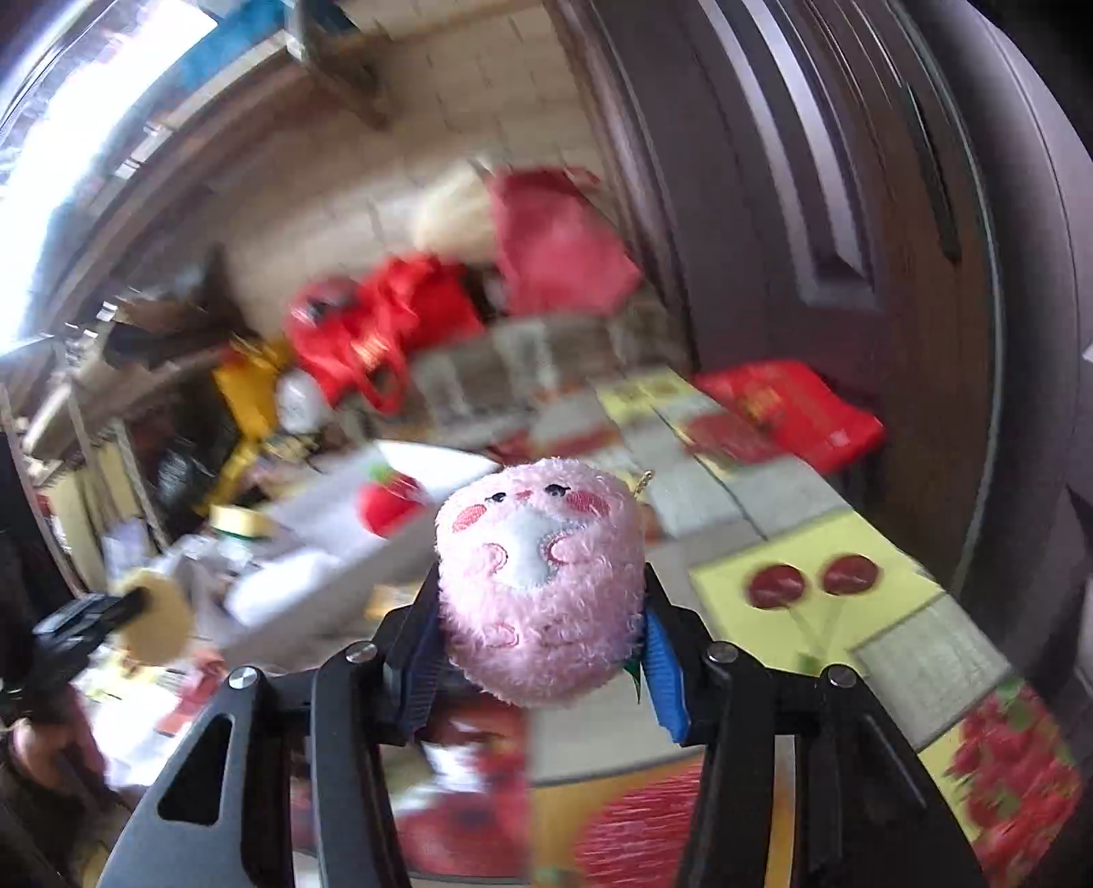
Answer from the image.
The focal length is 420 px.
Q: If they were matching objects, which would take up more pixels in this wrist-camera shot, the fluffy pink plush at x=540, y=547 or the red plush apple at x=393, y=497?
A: the fluffy pink plush
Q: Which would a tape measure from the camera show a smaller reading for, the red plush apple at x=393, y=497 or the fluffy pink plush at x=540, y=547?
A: the fluffy pink plush
